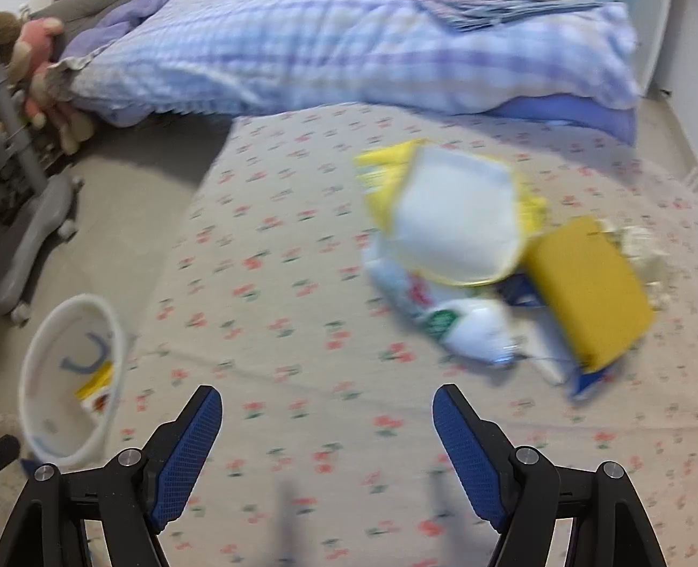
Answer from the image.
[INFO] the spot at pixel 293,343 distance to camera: 21 cm
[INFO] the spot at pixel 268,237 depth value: 26 cm
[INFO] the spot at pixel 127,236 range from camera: 74 cm
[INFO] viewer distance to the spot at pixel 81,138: 101 cm
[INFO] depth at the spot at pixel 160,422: 19 cm
